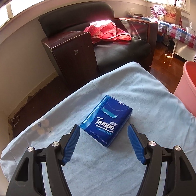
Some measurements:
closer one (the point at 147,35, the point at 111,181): The point at 111,181
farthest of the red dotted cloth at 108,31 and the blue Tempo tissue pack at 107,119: The red dotted cloth
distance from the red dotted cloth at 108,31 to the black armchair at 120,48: 10 in
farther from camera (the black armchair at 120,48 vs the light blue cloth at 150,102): The black armchair
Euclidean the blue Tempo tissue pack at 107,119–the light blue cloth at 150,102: 4 in
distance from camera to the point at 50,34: 24 in
